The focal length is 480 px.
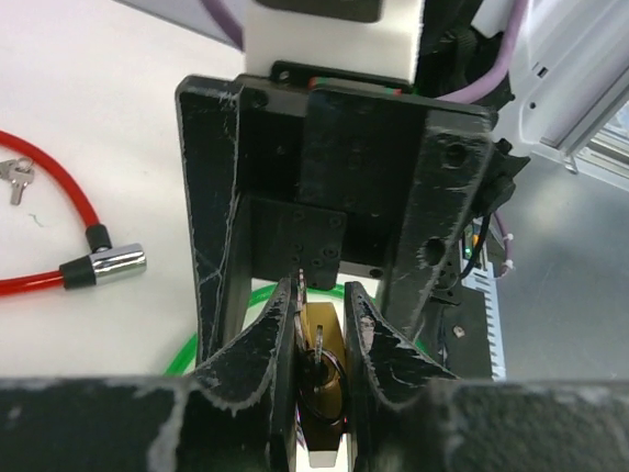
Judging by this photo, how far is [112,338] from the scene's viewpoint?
1.167 feet

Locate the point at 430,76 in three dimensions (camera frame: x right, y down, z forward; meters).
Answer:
(0.064, -0.087, 0.256)

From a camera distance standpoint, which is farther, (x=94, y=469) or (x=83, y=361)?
(x=83, y=361)

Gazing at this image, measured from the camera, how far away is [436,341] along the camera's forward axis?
44.4cm

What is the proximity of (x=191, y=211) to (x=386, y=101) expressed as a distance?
0.075 m

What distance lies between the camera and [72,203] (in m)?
0.417

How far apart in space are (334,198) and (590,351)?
452 millimetres

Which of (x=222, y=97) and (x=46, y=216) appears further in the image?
(x=46, y=216)

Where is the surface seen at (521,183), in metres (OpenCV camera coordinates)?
(0.296, -0.074, 0.664)

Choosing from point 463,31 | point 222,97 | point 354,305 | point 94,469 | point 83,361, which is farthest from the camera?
point 83,361

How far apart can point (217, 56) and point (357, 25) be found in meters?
0.524

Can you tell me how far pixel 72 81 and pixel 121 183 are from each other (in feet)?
0.503

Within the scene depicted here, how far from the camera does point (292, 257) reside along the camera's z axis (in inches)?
7.90

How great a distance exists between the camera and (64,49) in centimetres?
53.7

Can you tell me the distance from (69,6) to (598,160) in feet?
2.707

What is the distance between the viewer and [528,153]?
41.3 cm

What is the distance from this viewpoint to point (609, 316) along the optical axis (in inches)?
21.42

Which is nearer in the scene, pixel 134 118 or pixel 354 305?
pixel 354 305

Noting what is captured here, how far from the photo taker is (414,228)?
0.157 metres

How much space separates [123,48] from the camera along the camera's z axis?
57.2 cm

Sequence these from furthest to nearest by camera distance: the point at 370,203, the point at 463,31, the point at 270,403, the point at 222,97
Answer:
the point at 463,31, the point at 370,203, the point at 222,97, the point at 270,403

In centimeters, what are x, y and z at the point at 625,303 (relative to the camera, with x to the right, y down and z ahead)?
(38.3, 8.3, 56.9)

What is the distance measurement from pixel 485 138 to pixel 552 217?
566 mm
